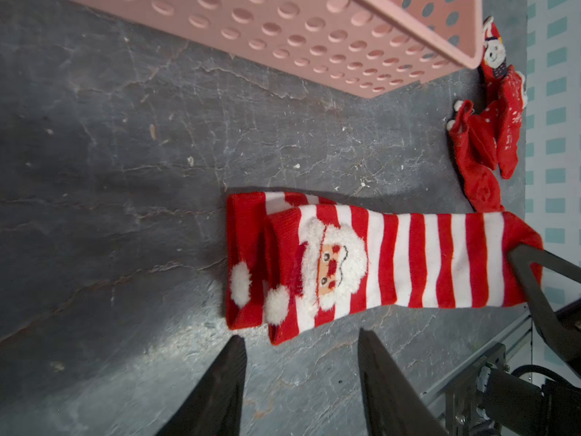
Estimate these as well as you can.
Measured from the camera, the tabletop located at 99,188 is 4.5 in away.
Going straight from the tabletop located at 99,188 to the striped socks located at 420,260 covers 8.8 in.
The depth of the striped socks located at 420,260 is 8.1 in.
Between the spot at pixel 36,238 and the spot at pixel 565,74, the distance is 33.4 in.
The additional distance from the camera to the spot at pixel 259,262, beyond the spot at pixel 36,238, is 1.7 in.
